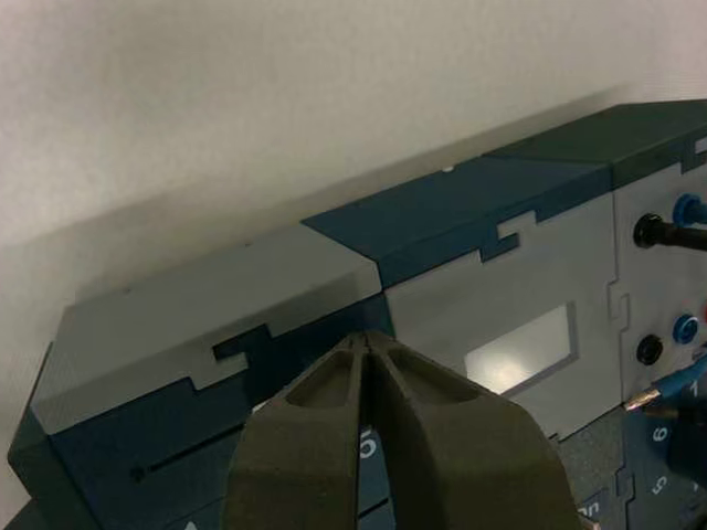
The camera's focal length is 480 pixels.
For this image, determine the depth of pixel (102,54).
Roughly 17.7 cm
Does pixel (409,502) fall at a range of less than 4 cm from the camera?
No
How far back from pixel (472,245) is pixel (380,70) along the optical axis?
Roughly 6.4 cm
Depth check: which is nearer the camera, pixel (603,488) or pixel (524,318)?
Pixel (524,318)
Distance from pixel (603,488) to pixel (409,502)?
Roughly 17.5 cm
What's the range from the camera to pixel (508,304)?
Roughly 17.3 cm
